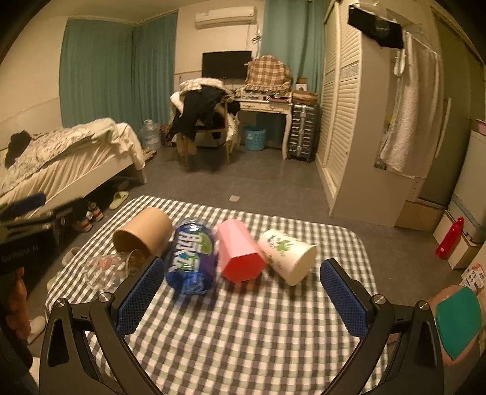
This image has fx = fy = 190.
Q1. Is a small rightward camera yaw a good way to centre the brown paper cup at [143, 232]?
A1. no

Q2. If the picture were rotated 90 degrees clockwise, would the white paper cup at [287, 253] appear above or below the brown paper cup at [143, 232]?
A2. below

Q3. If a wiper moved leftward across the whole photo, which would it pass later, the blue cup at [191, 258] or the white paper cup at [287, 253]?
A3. the blue cup

